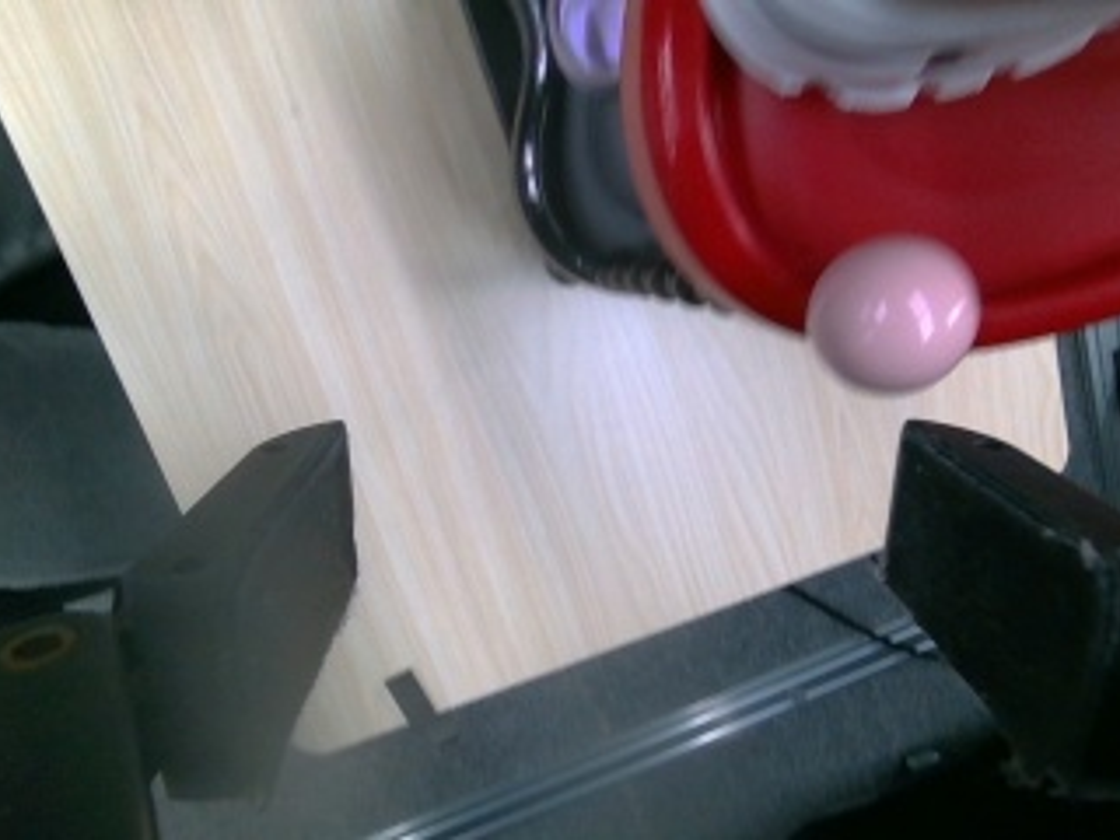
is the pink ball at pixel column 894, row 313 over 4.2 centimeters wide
no

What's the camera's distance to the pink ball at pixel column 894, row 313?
142 millimeters

